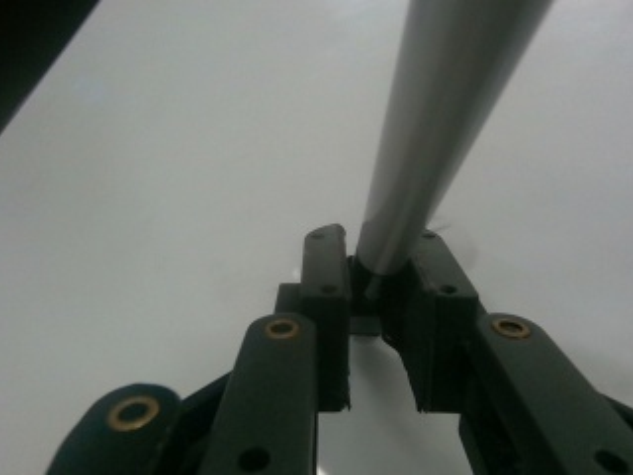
Query: Quick one: depth of the spot at [610, 90] in cm?
Result: 11.8
Query: What depth would a depth sensor at the camera report for the spot at [190, 327] in cm?
Result: 14.4
Query: Compute the depth of the spot at [220, 40] in camera coordinates. [cm]
Result: 20.3
Query: More than 30 cm between the camera and the spot at [539, 80]?
Result: no
